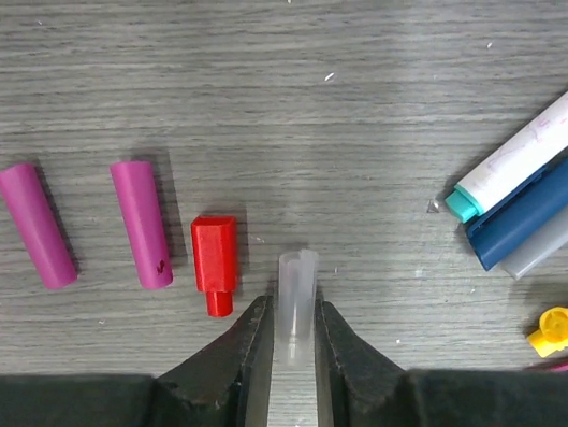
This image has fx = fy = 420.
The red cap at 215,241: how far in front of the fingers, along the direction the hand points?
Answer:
0.8 centimeters
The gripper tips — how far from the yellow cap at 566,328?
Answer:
9.0 centimeters
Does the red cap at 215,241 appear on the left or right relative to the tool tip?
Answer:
Left
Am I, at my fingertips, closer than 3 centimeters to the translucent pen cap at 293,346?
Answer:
Yes
